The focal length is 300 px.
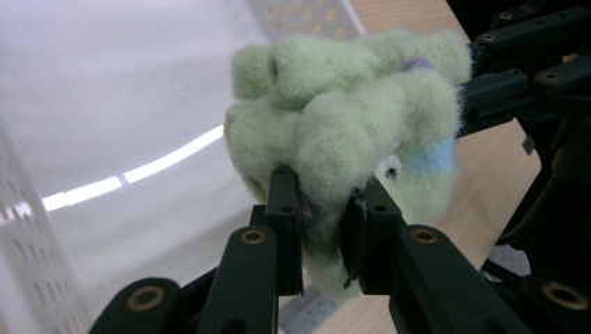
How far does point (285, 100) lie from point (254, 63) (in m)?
0.016

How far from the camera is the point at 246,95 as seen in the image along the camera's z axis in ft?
0.331

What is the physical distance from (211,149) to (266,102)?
0.404 feet

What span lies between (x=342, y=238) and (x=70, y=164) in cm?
15.8

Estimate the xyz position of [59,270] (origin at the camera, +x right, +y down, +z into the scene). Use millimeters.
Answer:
(-111, 49, 141)

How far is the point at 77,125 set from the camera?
0.172m

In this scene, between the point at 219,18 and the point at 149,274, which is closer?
the point at 149,274

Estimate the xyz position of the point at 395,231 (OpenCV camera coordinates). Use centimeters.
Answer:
(2.4, 1.5, 7.2)

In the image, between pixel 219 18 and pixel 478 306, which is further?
pixel 219 18

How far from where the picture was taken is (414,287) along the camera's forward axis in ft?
0.192

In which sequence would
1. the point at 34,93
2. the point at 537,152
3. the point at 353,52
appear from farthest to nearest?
the point at 537,152 → the point at 34,93 → the point at 353,52

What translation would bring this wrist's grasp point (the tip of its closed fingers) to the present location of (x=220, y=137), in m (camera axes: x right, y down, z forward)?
(-0.063, -0.029, 0.103)

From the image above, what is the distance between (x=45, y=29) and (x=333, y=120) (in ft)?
0.658

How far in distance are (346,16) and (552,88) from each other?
12.7cm

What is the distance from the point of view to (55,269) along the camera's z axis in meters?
0.136

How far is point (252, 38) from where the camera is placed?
261 mm

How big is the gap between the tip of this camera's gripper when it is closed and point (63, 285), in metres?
0.127

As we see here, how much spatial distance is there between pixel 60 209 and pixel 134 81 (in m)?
0.090

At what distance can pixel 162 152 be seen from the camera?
192 mm

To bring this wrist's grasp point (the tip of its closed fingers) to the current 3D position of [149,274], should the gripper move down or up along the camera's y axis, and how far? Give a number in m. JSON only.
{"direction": "down", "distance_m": 0.053}

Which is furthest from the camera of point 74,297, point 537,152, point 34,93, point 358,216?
point 537,152

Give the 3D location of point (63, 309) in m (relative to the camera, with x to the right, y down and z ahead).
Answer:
(-0.096, 0.059, 0.124)

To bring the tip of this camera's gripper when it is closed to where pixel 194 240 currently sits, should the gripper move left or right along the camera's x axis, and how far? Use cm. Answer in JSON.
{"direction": "left", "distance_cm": 7.2}

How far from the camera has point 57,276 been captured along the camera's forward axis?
0.443 feet

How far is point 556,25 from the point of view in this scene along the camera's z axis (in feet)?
0.489

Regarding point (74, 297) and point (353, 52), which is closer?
point (353, 52)

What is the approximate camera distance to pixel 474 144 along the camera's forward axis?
0.402 meters
